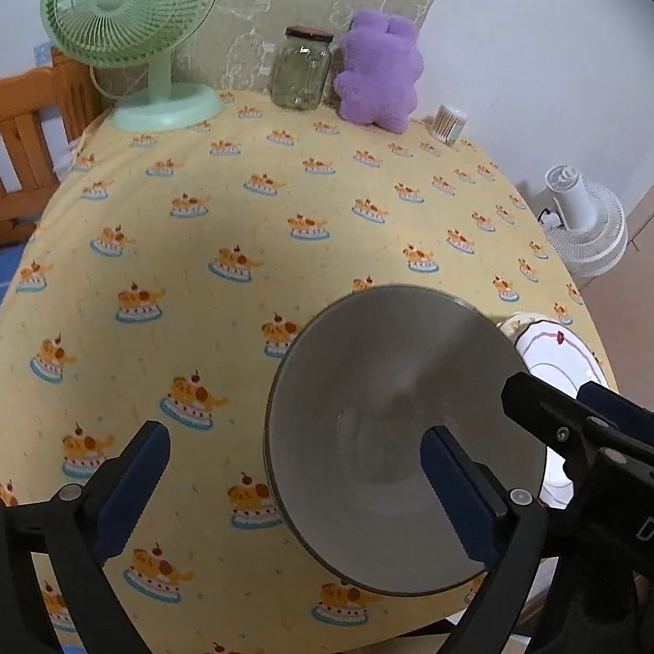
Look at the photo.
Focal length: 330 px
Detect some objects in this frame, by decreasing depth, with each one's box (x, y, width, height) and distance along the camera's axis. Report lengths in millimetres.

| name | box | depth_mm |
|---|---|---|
| glass jar | [271, 26, 63, 84] | 363 |
| white plate | [507, 313, 101, 192] | 232 |
| white plate | [498, 311, 55, 32] | 230 |

